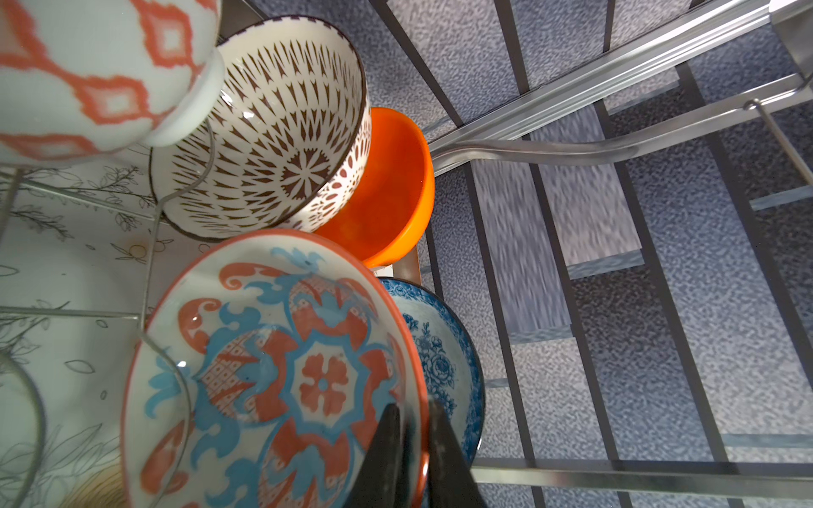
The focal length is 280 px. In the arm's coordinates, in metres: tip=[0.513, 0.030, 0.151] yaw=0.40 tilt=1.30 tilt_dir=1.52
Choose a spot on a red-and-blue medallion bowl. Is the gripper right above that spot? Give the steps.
Red-and-blue medallion bowl: pixel (272, 373)
Going straight down, the gripper lands at: (281, 426)
Offset right in the picture ≈ -0.010 m
Offset up in the picture ≈ 0.018 m
Picture right, in the arm's axes = (cos(yaw), sin(yaw)) = (cos(0.40), sin(0.40)) = (0.921, 0.389)
Picture up, in the arm's axes = (-sin(yaw), cos(yaw)) = (-0.389, 0.921)
Move = offset right × picture right + offset up × picture up = -0.010 × (0.921, 0.389) + 0.018 × (-0.389, 0.921) = (-0.016, 0.013) m
Goal = tip + move = (0.513, 0.030) + (-0.016, 0.013) = (0.497, 0.043) m
Length of the move = √((-0.016)² + 0.013²) = 0.021 m
Lined up (within 0.02 m)? 0.021 ≥ 0.02, so no
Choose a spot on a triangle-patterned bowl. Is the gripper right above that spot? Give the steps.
Triangle-patterned bowl: pixel (282, 132)
Going straight down, the gripper lands at: (281, 426)
Offset right in the picture ≈ -0.044 m
Offset up in the picture ≈ 0.146 m
Picture right, in the arm's axes = (cos(yaw), sin(yaw)) = (cos(0.40), sin(0.40)) = (0.921, 0.389)
Picture up, in the arm's axes = (-sin(yaw), cos(yaw)) = (-0.389, 0.921)
Move = offset right × picture right + offset up × picture up = -0.044 × (0.921, 0.389) + 0.146 × (-0.389, 0.921) = (-0.097, 0.117) m
Goal = tip + move = (0.513, 0.030) + (-0.097, 0.117) = (0.416, 0.147) m
Length of the move = √((-0.097)² + 0.117²) = 0.152 m
Lined up (within 0.02 m)? 0.152 ≥ 0.02, so no
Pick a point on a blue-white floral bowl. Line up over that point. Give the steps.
Blue-white floral bowl: pixel (443, 360)
Going straight down, the gripper lands at: (281, 426)
Offset right in the picture ≈ 0.079 m
Offset up in the picture ≈ 0.038 m
Picture right, in the arm's axes = (cos(yaw), sin(yaw)) = (cos(0.40), sin(0.40)) = (0.921, 0.389)
Picture up, in the arm's axes = (-sin(yaw), cos(yaw)) = (-0.389, 0.921)
Move = offset right × picture right + offset up × picture up = 0.079 × (0.921, 0.389) + 0.038 × (-0.389, 0.921) = (0.058, 0.066) m
Goal = tip + move = (0.513, 0.030) + (0.058, 0.066) = (0.571, 0.096) m
Length of the move = √(0.058² + 0.066²) = 0.088 m
Lined up before the move (within 0.02 m)? 0.088 ≥ 0.02, so no
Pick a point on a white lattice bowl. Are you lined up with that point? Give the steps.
White lattice bowl: pixel (87, 75)
Going straight down, the gripper lands at: (281, 426)
Offset right in the picture ≈ -0.103 m
Offset up in the picture ≈ 0.055 m
Picture right, in the arm's axes = (cos(yaw), sin(yaw)) = (cos(0.40), sin(0.40)) = (0.921, 0.389)
Picture up, in the arm's axes = (-sin(yaw), cos(yaw)) = (-0.389, 0.921)
Move = offset right × picture right + offset up × picture up = -0.103 × (0.921, 0.389) + 0.055 × (-0.389, 0.921) = (-0.116, 0.011) m
Goal = tip + move = (0.513, 0.030) + (-0.116, 0.011) = (0.397, 0.041) m
Length of the move = √((-0.116)² + 0.011²) = 0.117 m
Lined up (within 0.02 m)? 0.117 ≥ 0.02, so no
